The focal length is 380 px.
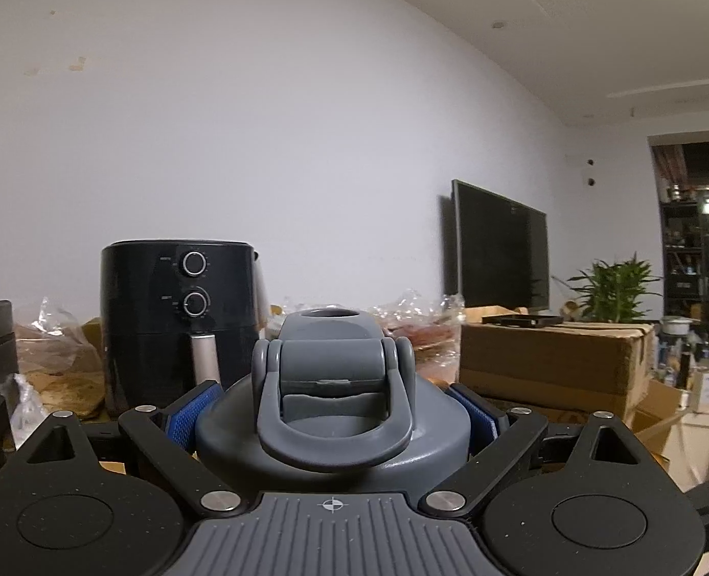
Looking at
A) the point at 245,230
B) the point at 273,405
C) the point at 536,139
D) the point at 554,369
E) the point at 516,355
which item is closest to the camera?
the point at 273,405

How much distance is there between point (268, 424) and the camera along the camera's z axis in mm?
85

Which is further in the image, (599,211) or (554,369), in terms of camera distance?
(599,211)

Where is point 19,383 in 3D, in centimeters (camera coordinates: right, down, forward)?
(-49.4, 13.7, 38.6)

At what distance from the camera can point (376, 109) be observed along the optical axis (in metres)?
1.352

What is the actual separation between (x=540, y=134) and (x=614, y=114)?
889 mm

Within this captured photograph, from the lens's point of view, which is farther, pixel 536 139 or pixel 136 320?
pixel 536 139

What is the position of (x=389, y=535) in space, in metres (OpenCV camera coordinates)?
(0.006, 0.040, 0.052)

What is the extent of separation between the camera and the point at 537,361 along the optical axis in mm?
398

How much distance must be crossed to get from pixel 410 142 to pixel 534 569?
61.86 inches

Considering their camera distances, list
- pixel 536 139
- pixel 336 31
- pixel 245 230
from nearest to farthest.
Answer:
pixel 245 230, pixel 336 31, pixel 536 139

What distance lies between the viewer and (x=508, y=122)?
203.6cm

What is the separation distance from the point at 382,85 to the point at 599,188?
232.5cm

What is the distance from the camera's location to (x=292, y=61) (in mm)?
1115

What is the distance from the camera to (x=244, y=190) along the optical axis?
102.2cm

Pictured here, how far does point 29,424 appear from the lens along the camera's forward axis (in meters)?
0.355

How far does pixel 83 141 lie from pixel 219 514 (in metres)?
1.021

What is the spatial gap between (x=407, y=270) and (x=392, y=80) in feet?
2.623

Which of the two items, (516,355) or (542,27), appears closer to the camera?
(516,355)

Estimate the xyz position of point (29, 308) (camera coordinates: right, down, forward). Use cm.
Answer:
(-65.8, 3.5, 56.3)

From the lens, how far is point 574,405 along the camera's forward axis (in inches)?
13.99

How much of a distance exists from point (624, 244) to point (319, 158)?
104.94 inches

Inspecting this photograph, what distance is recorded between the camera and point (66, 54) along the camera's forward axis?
0.656 metres
